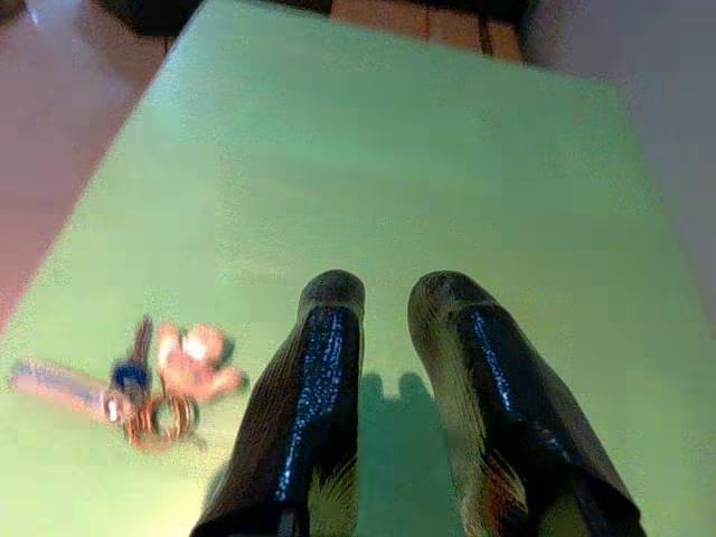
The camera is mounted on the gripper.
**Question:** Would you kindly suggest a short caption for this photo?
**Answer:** Gripper above keys on a green table

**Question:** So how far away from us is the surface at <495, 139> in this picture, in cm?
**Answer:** 38.4 centimetres

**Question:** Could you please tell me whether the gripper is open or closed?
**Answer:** The gripper is open, with a gap between its two fingers.

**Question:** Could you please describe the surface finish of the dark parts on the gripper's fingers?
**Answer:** Shiny black with fine ridges

